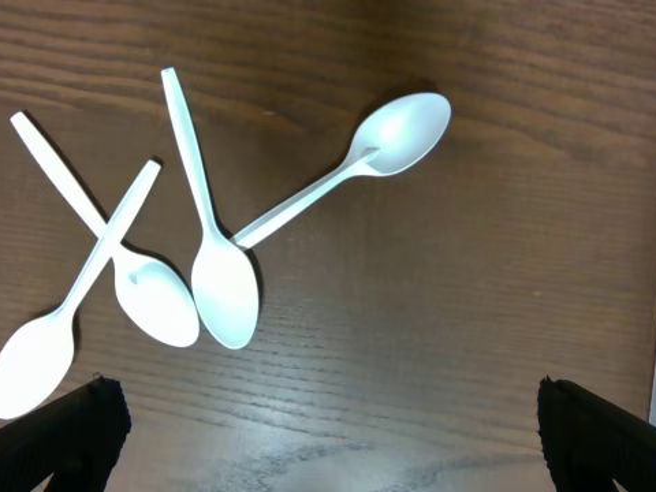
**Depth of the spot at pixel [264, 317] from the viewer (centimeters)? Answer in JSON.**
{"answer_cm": 26.5}

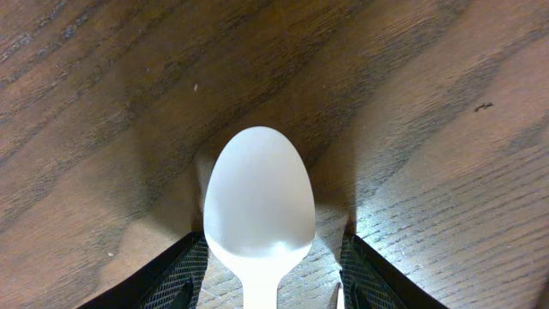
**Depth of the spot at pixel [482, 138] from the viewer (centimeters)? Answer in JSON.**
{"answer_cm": 7.9}

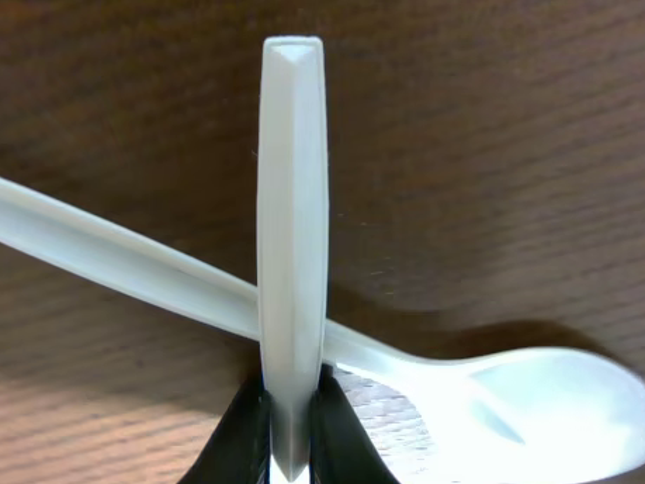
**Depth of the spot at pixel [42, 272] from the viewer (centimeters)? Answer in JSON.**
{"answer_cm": 7.9}

